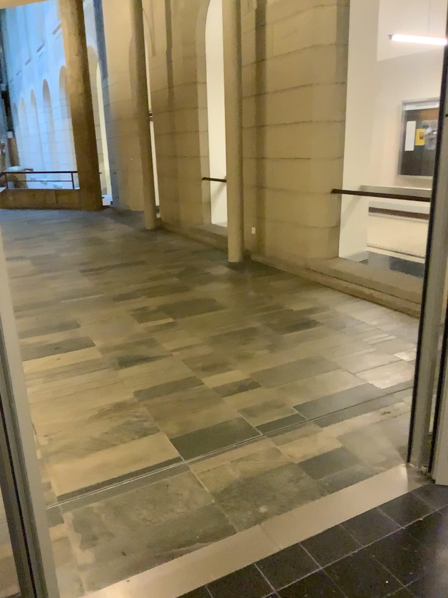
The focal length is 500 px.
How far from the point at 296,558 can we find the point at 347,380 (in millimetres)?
1518

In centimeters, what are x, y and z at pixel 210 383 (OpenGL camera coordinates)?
(-8, -59, -323)

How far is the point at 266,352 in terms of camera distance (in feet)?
12.1

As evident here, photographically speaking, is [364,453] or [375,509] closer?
[375,509]

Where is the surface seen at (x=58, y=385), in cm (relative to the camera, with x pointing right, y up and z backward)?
(-107, -61, -323)

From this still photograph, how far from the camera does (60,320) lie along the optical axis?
445 centimetres

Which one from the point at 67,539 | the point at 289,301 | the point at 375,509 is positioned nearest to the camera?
the point at 67,539

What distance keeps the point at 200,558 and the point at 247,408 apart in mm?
1127

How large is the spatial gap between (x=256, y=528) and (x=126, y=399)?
1.31m

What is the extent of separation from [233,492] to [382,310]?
277 cm

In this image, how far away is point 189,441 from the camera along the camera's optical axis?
2596mm

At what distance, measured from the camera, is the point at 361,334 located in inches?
156

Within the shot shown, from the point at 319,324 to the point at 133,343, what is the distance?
156 cm

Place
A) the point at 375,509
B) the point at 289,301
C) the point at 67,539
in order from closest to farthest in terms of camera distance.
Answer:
the point at 67,539
the point at 375,509
the point at 289,301

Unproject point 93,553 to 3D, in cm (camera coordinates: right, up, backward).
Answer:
(-49, -98, -187)

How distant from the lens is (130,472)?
235 centimetres

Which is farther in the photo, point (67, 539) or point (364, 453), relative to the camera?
point (364, 453)

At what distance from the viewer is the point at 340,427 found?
2.67m

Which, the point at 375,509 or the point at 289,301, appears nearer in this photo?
the point at 375,509

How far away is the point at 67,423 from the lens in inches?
109

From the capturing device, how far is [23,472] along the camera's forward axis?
4.28 feet

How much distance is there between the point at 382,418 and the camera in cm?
275

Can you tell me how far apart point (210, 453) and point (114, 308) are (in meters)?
2.54
